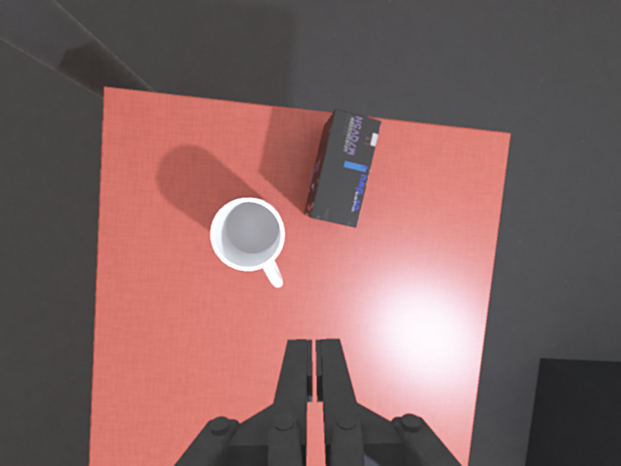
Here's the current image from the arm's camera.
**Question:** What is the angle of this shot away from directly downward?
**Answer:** 8°

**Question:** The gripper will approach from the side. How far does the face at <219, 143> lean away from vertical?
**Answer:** 90°

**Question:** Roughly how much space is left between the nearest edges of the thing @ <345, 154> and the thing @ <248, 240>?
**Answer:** 3.2 cm

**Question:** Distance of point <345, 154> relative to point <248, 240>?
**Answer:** 17.6 cm

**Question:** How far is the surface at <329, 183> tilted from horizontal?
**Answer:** 0°

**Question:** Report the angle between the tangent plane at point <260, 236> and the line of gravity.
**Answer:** 90°

